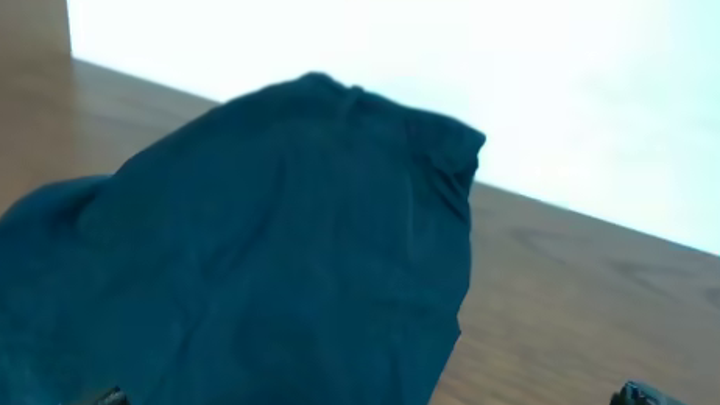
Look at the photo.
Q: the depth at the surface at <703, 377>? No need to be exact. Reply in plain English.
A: 39 centimetres.
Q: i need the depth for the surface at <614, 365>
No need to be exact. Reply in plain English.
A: Depth: 38 centimetres.
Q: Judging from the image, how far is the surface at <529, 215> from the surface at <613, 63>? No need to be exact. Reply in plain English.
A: I'd say 18 centimetres.
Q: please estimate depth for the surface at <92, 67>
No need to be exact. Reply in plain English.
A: Its depth is about 66 centimetres.
